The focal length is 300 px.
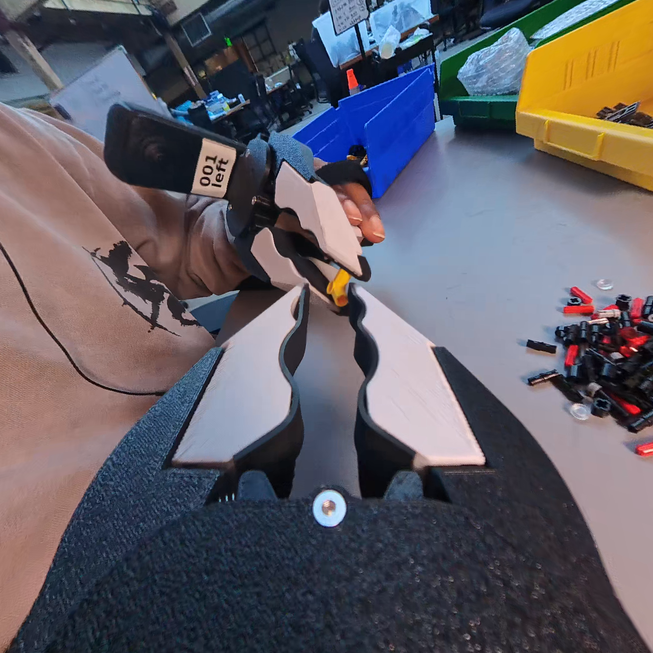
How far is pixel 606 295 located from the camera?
0.646 feet

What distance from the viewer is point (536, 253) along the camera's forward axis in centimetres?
24.7

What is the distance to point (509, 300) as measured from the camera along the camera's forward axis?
0.741 ft

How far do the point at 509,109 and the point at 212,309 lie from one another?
492 millimetres

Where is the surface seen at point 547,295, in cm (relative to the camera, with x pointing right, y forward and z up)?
(16.4, 21.6, 2.4)

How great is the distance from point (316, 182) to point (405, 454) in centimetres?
15.1

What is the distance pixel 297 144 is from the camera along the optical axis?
0.584 ft

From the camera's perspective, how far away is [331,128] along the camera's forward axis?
23.82 inches

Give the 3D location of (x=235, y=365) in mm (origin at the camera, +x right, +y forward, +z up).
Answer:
(-27, 89, -11)

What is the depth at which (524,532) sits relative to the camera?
5.3 centimetres

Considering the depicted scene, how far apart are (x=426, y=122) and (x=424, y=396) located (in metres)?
0.61

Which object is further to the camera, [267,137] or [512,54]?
[512,54]

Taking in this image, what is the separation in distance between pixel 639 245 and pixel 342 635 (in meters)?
0.30

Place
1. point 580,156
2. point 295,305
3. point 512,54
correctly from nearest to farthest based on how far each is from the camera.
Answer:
point 295,305 < point 580,156 < point 512,54

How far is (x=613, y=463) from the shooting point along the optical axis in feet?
0.46

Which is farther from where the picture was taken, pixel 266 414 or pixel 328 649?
pixel 266 414

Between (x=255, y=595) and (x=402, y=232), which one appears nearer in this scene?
(x=255, y=595)

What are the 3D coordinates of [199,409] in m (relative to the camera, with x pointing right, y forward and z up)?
(-0.032, 0.075, -0.020)

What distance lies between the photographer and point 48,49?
443.7 centimetres

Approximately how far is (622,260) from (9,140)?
482 millimetres

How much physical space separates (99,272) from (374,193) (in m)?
0.36

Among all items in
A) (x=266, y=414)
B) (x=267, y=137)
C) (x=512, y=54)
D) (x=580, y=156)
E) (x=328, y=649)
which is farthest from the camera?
(x=512, y=54)

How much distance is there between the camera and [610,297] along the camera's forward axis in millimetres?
195
